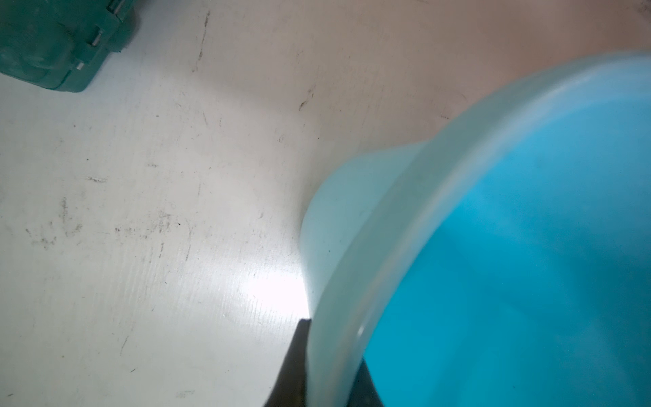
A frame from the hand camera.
distant one of point (218, 316), point (152, 114) ... point (218, 316)
estimated depth of point (123, 154) (mm) ... 187
point (303, 134) depth estimate (mm) ... 219
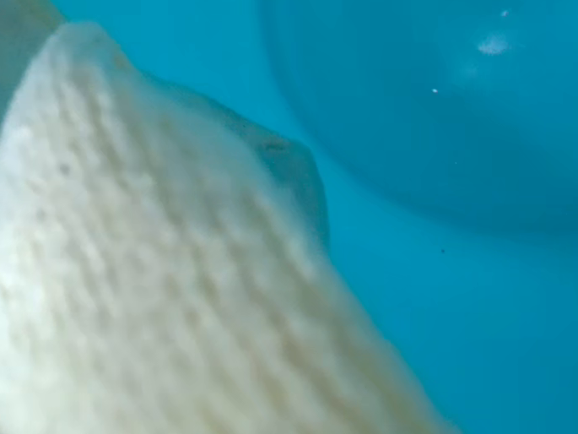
estimated depth of point (493, 194) (mm) ... 196
point (551, 313) depth estimate (mm) ... 199
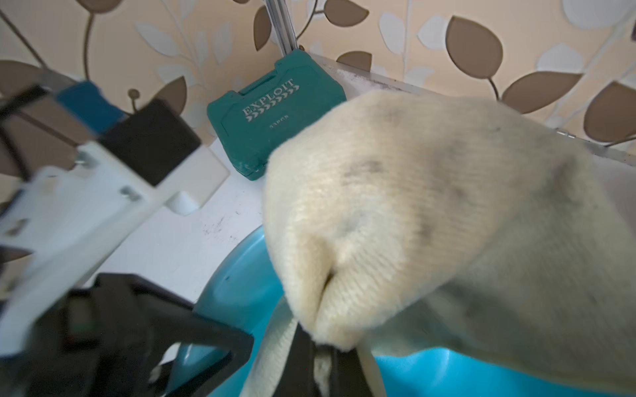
estimated depth of point (398, 210) (mm) ... 63
point (181, 75) depth estimate (mm) ... 430
